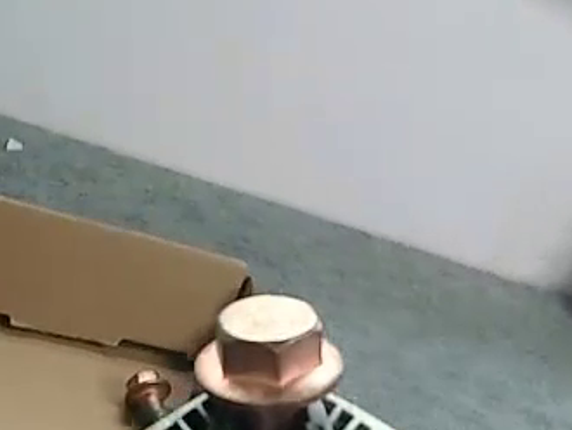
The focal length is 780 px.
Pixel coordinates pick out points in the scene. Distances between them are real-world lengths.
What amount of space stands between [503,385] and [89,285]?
29.8 cm

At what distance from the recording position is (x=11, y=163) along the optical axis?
1.449ft

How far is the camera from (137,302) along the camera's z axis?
356mm

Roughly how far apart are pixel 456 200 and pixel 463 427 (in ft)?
0.65

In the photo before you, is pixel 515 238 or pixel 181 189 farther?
pixel 515 238

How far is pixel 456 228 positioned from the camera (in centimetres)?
60.8

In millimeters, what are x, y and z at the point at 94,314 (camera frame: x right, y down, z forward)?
(-86, 45, 350)

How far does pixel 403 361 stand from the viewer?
1.563ft

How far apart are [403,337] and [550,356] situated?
150 millimetres

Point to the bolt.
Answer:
(267,356)

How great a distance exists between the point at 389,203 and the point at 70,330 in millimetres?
295

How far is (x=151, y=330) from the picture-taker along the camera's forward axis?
0.36 m

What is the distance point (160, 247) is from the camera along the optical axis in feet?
1.15

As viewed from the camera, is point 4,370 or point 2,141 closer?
point 4,370

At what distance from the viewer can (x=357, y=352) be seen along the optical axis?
1.505 ft

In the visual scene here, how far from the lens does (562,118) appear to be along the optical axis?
57.0 centimetres

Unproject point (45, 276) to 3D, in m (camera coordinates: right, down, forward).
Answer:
(-0.103, 0.026, 0.336)

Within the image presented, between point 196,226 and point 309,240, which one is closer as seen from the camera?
point 196,226
